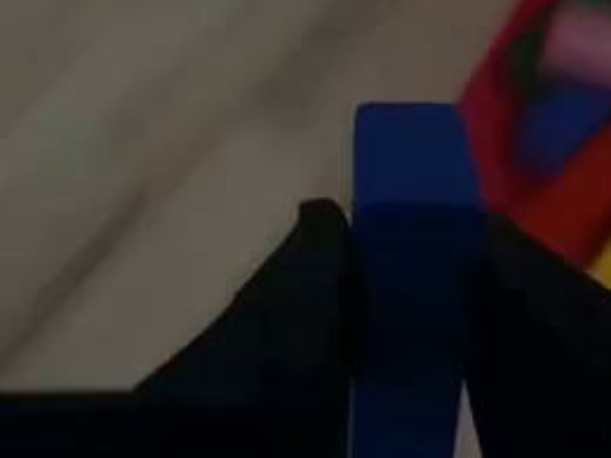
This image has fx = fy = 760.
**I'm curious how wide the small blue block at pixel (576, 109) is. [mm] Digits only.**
27

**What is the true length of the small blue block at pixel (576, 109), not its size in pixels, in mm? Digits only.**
47

